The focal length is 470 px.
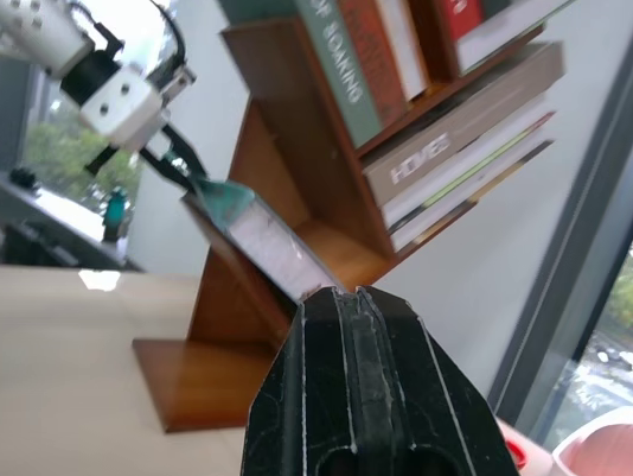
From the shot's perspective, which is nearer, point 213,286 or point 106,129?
point 106,129

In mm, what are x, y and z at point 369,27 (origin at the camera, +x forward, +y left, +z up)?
(366, -40, 161)

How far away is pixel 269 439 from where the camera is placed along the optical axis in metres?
0.059

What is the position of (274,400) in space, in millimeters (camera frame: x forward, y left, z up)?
(64, 6, -23)

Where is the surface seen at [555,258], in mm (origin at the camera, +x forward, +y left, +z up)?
(877, -442, -38)

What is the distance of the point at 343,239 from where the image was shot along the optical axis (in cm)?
49.3

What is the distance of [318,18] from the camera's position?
0.341 metres

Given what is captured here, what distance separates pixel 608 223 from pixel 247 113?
0.672m

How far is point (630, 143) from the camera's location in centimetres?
79.3

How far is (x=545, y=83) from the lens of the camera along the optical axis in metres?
0.489

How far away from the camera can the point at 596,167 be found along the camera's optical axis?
2.684ft

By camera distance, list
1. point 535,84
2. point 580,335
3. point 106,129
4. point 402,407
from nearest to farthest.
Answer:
point 402,407 → point 106,129 → point 535,84 → point 580,335

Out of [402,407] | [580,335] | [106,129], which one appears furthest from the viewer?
[580,335]

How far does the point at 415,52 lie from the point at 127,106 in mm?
237

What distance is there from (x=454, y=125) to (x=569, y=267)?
20.91 inches

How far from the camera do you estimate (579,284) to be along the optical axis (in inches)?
32.65

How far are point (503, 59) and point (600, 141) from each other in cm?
46.8

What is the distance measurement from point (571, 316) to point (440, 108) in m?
0.581

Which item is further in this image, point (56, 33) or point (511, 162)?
point (511, 162)

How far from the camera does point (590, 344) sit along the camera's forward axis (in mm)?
824

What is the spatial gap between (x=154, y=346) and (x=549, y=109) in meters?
0.500

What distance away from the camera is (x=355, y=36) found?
1.182 feet
